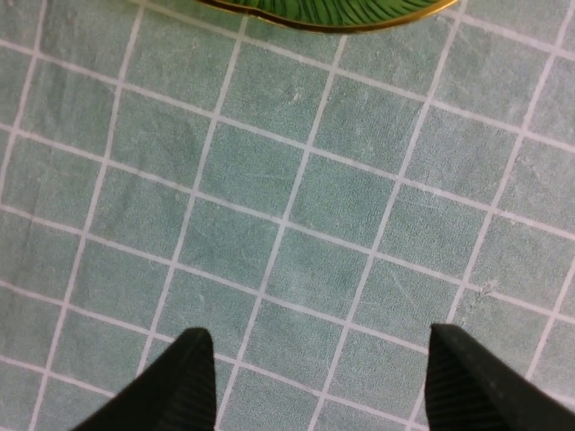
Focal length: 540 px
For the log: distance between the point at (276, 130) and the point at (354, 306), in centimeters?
About 10.0cm.
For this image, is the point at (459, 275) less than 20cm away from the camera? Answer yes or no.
No.
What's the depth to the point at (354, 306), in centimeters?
About 28.4cm.
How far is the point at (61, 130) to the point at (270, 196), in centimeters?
About 11.3cm.
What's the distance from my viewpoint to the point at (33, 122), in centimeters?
About 28.5cm.
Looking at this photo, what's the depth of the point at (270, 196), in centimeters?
About 28.1cm.
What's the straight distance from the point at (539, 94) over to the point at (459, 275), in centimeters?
About 9.8cm.
